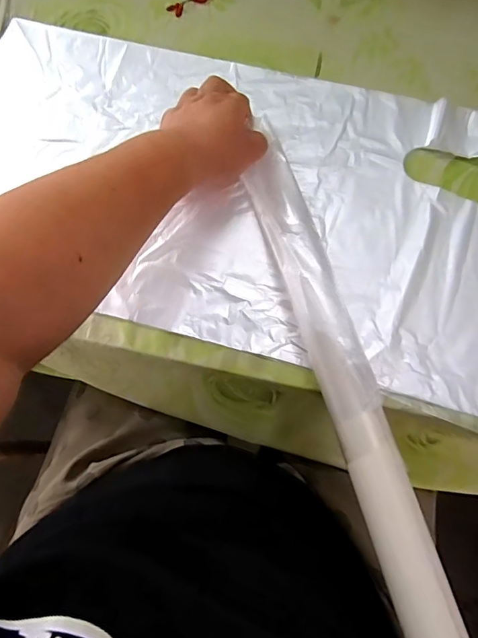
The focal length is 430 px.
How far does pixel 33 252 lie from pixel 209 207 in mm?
217

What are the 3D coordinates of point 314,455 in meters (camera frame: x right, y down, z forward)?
(0.074, 0.133, 0.438)

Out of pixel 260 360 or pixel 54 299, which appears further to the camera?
pixel 260 360

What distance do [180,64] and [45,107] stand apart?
0.508 ft

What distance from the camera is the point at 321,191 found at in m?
0.417

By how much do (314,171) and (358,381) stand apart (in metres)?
0.214

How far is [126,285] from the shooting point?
1.287 ft

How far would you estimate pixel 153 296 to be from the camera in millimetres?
392

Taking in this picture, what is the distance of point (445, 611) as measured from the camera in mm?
294

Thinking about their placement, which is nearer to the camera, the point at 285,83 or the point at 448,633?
the point at 448,633

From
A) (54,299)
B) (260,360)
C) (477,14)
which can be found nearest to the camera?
(54,299)

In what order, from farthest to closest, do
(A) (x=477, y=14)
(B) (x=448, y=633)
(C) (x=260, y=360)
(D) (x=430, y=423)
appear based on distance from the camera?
(A) (x=477, y=14)
(D) (x=430, y=423)
(C) (x=260, y=360)
(B) (x=448, y=633)

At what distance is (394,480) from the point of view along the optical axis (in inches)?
12.44

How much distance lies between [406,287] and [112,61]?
0.396m

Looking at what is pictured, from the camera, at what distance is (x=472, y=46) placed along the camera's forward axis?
0.453 metres

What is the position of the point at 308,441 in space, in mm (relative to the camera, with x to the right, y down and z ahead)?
(68, 118, 433)

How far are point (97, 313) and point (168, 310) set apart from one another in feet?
0.212

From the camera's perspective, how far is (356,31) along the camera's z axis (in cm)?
46.9

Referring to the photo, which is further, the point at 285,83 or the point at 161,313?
the point at 285,83

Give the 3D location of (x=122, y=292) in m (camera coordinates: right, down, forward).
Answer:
(-0.108, -0.025, 0.391)

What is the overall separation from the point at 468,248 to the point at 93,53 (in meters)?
0.448

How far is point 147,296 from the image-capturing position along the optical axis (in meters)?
0.392

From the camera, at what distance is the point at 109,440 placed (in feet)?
1.407
